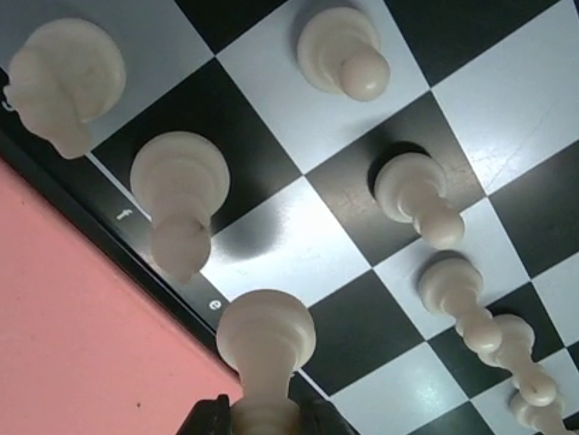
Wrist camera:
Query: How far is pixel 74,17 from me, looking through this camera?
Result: Depth: 98 millimetres.
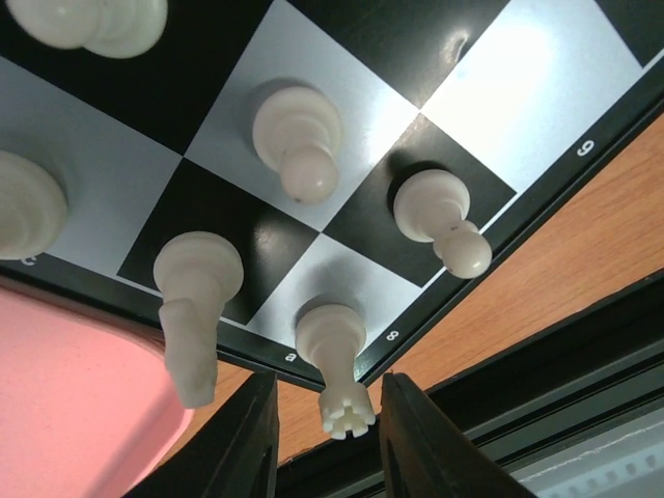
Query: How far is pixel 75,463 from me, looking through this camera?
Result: Depth: 143 millimetres.
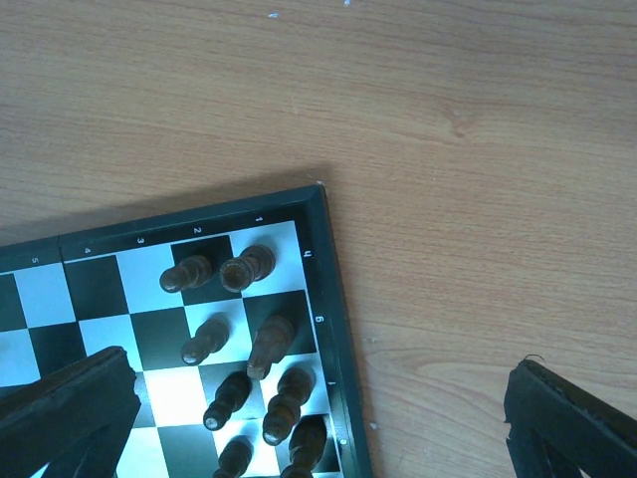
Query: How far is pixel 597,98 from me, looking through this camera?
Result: Depth: 167 millimetres.
